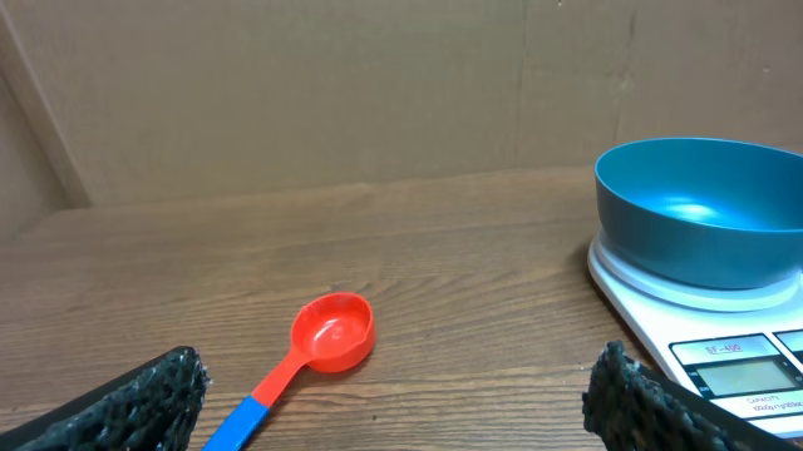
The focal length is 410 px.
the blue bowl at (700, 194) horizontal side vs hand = right
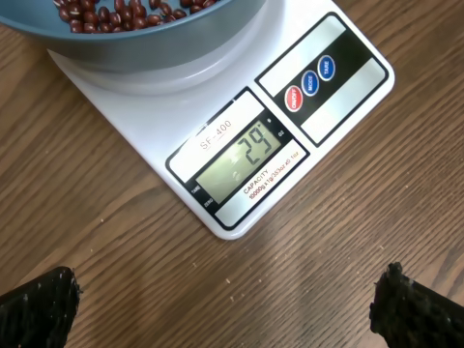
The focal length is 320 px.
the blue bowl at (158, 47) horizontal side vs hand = left
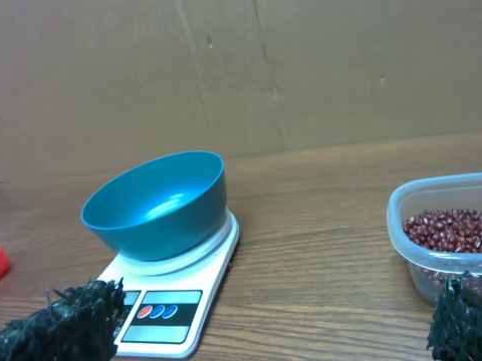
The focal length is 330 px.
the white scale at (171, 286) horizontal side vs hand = left
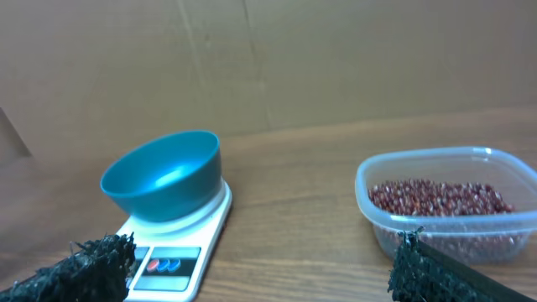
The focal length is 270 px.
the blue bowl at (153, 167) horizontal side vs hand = left
